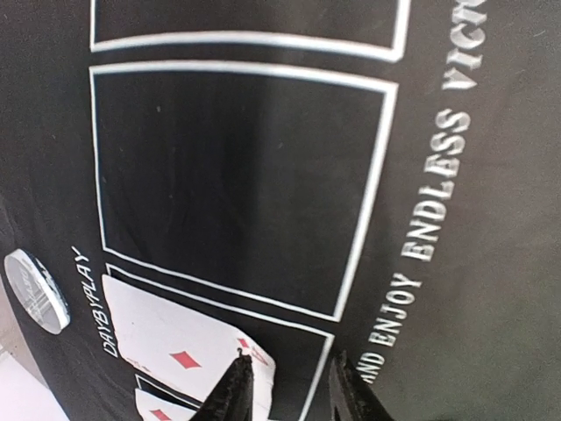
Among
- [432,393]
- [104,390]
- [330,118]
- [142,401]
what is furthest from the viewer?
[104,390]

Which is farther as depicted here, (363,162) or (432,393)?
(432,393)

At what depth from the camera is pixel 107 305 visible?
0.12m

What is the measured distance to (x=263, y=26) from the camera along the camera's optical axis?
0.202ft

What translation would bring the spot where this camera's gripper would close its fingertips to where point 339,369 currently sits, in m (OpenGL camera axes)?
(0.015, 0.005, 0.010)

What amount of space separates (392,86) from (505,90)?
0.03 meters

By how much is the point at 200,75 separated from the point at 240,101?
0.046 ft

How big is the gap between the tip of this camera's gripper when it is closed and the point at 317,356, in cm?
1.0

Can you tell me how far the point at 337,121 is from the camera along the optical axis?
2.65 inches

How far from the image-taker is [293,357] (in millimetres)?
100

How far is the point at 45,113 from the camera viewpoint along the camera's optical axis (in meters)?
0.09

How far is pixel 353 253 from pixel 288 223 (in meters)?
0.02

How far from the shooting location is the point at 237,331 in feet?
0.33

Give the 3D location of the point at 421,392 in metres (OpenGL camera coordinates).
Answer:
(0.051, -0.066, -0.092)

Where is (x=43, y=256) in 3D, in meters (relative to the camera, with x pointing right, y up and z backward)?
(-0.136, -0.020, -0.124)

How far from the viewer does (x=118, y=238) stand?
10.0cm

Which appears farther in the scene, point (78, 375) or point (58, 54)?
point (78, 375)

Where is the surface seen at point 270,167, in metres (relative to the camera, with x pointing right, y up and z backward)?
(-0.005, 0.013, -0.076)

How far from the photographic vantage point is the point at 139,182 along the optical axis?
0.09 m

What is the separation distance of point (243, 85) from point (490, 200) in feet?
0.23

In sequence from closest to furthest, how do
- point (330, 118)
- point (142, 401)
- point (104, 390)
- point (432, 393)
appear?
1. point (330, 118)
2. point (432, 393)
3. point (142, 401)
4. point (104, 390)

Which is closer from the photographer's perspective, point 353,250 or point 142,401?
point 353,250

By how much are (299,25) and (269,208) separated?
1.90 inches

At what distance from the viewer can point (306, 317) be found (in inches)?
3.60

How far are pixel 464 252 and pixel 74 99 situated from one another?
137 millimetres

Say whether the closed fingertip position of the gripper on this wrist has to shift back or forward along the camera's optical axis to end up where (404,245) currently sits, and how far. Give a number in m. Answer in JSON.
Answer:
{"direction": "back", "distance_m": 0.019}

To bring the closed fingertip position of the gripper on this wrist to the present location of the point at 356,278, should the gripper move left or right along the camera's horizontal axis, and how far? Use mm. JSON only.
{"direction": "right", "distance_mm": 18}
